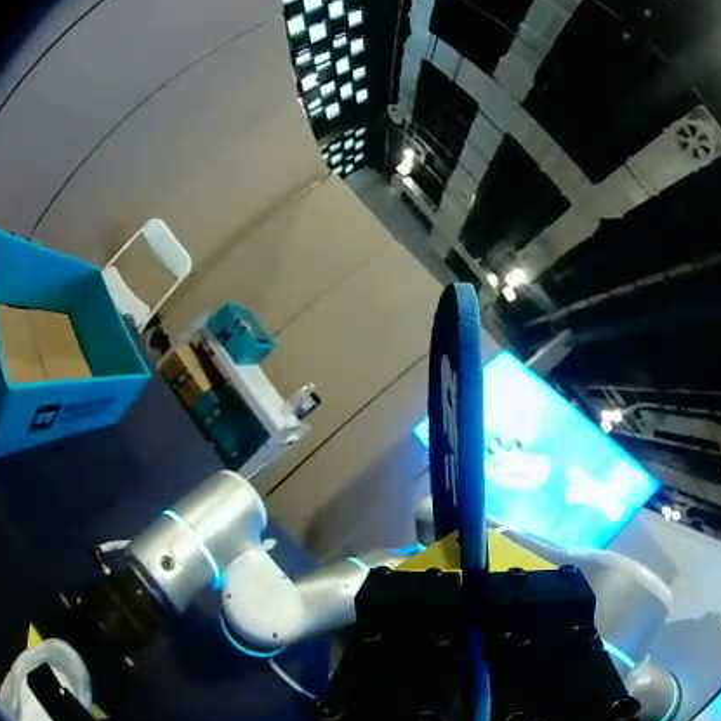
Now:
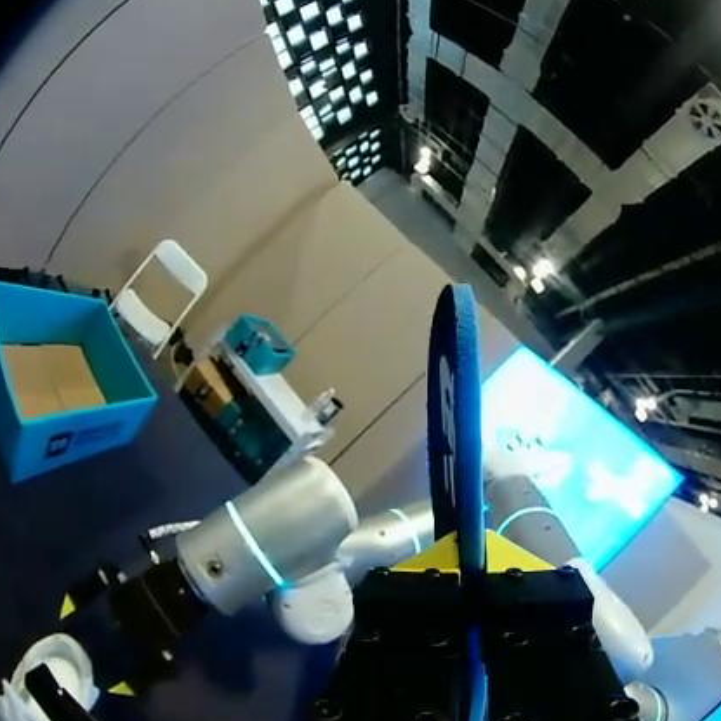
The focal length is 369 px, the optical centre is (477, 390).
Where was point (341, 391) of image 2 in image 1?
[320, 387]
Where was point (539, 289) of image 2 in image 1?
[511, 297]
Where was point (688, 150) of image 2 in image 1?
[672, 169]
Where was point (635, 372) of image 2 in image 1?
[601, 384]
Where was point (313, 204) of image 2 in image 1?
[299, 196]
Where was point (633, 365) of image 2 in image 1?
[599, 377]
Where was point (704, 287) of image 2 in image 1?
[677, 304]
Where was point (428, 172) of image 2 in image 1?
[409, 174]
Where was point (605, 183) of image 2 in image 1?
[585, 196]
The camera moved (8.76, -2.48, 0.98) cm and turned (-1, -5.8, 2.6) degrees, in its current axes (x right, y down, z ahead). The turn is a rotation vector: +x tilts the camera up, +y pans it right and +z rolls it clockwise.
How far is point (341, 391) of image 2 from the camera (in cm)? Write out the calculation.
Match in image 1: (320, 387)
Lens distortion: too large to triangulate
Estimated depth ~ 210.4 cm
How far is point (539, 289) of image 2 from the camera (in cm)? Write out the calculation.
Match in image 1: (511, 297)
Lens distortion: small
With the camera's turn undone = (511, 297) rotated by (1, 5.8, -2.6) degrees = (545, 286)
Shift in x = 545 - 539 = 6 px, too small to triangulate
Estimated depth ~ 695.4 cm
